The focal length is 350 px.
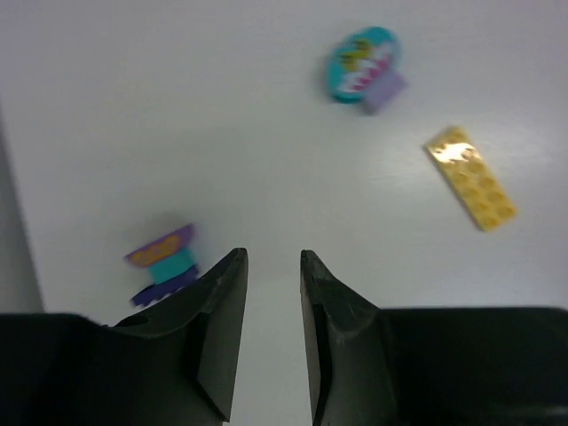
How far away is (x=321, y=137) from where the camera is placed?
317mm

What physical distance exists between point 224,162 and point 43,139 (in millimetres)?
189

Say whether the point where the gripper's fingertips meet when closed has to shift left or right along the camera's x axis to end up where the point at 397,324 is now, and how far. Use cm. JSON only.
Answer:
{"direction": "right", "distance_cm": 1.7}

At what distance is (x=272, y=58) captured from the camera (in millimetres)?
311

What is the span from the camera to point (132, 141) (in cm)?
33.7

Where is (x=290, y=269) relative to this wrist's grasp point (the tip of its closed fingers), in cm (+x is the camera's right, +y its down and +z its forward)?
(1.0, 3.4, 19.0)

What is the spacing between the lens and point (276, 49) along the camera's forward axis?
31.0cm

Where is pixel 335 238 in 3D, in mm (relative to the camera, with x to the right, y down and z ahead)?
(47, 20, 330)

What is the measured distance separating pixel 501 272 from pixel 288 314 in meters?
0.20

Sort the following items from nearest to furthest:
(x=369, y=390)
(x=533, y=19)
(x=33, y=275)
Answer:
(x=369, y=390) → (x=533, y=19) → (x=33, y=275)

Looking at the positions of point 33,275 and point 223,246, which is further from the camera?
point 33,275

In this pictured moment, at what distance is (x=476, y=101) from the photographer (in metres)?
0.30

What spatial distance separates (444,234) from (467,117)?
10.6 centimetres

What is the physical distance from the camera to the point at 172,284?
32.2 centimetres

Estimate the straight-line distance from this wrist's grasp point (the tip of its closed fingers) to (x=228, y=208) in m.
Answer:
0.20

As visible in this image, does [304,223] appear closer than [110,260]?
Yes

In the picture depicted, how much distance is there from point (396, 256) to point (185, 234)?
0.653ft

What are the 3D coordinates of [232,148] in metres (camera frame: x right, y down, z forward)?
(-0.050, -0.065, 0.328)

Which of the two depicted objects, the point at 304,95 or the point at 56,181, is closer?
the point at 304,95

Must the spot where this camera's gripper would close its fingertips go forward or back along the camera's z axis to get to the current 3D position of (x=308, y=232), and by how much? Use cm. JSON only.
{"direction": "forward", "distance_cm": 18.3}

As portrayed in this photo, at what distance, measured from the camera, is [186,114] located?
12.89 inches

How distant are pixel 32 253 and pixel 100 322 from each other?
0.341 ft

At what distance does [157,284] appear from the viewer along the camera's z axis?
0.32 m

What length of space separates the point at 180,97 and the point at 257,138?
0.08 m

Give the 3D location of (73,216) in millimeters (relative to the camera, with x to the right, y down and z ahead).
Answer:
(-221, -2, 356)

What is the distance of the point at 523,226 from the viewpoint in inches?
12.23

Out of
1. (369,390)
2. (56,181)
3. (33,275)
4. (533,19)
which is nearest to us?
(369,390)
